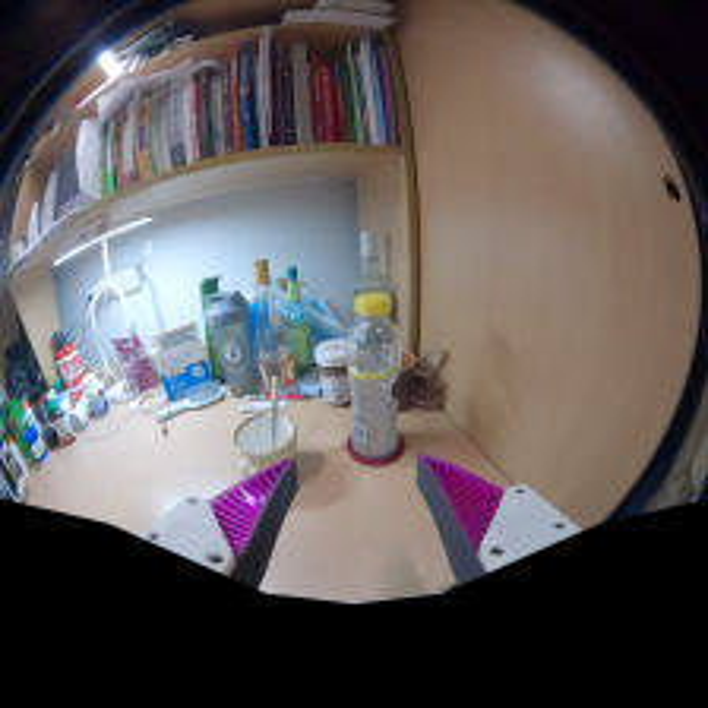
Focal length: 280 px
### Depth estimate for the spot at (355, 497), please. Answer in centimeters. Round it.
Around 34 cm.

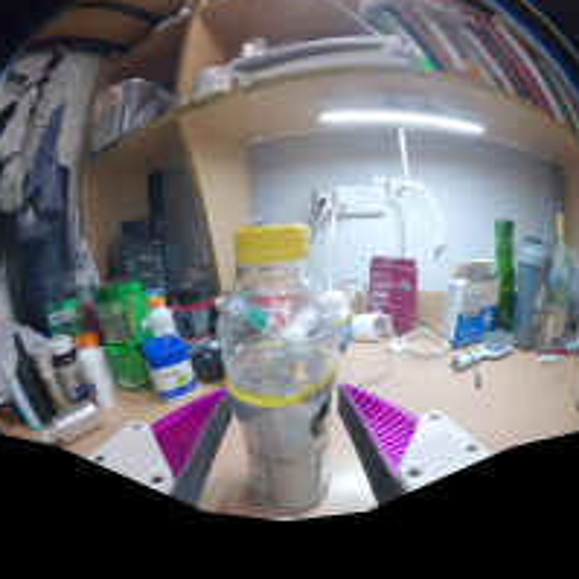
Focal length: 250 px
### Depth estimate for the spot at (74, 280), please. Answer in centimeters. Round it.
Around 45 cm.

